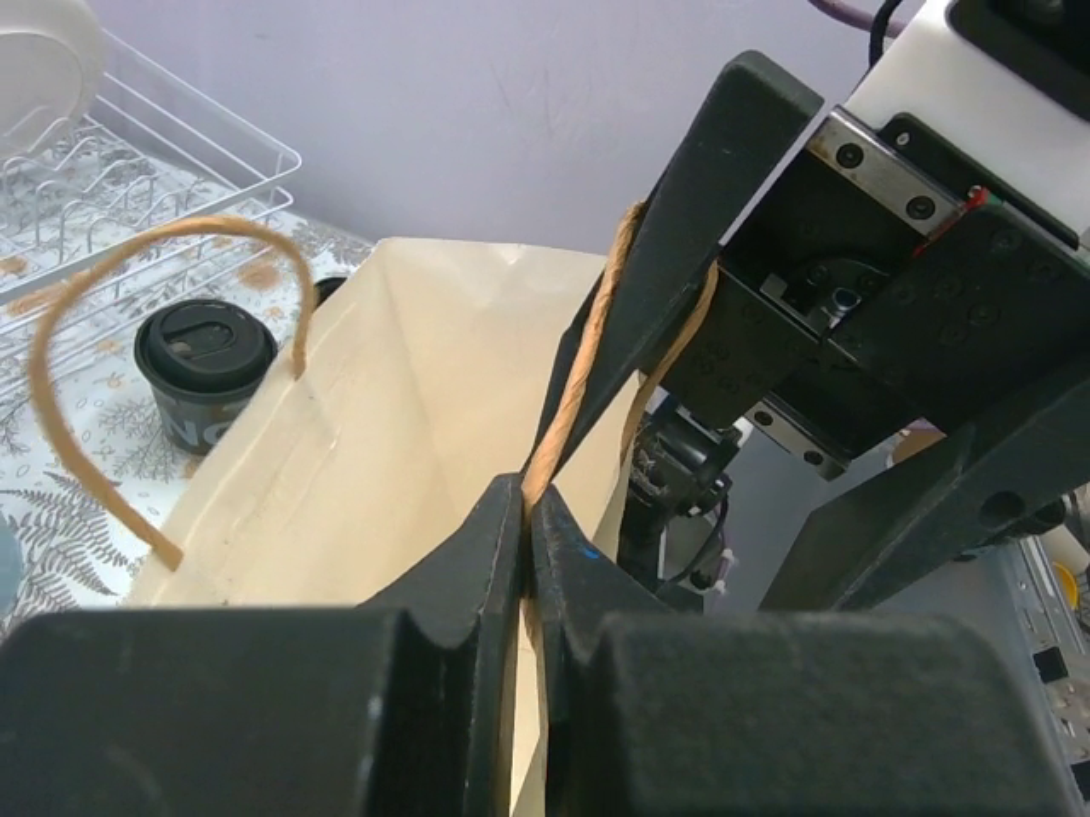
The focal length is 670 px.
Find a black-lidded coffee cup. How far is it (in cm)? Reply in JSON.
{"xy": [201, 353], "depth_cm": 44.1}
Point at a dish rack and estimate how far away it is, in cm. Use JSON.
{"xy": [157, 154], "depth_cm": 71.8}
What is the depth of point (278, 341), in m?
0.608
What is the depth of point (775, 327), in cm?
18.3
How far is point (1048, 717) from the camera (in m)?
0.621
